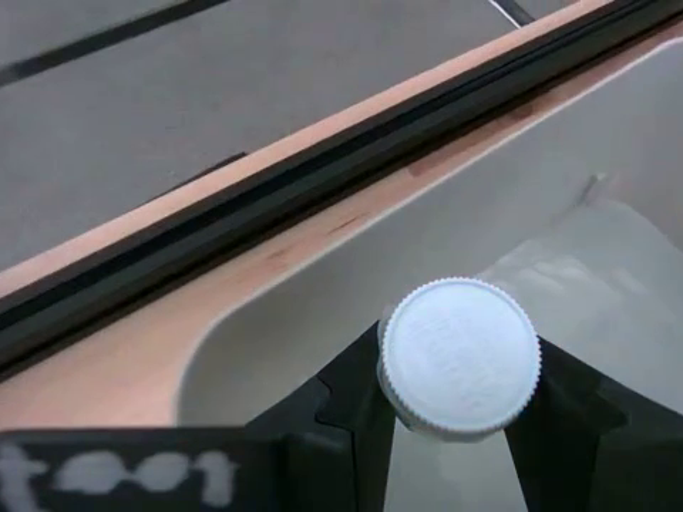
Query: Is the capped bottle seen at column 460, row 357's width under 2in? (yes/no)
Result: Yes
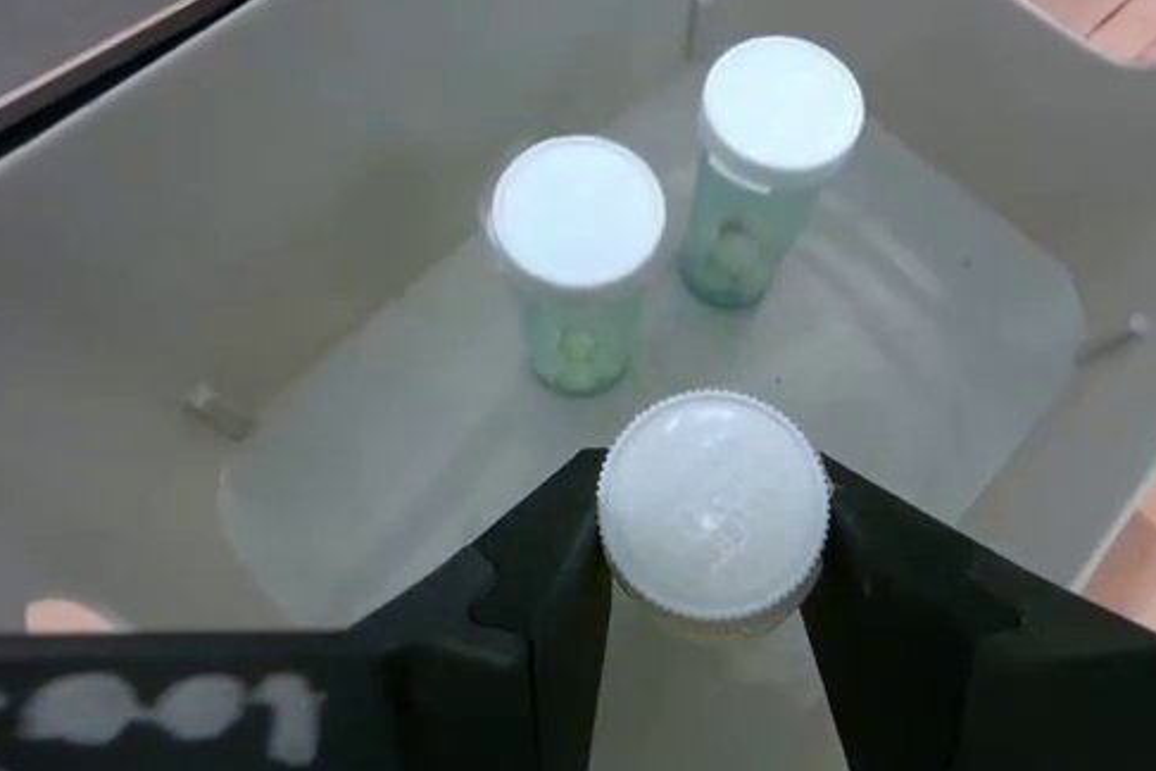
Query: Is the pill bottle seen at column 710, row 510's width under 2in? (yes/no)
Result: Yes
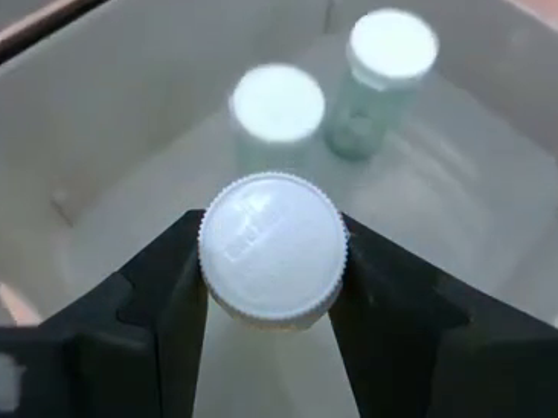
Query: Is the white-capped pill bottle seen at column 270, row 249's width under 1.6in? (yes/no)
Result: Yes
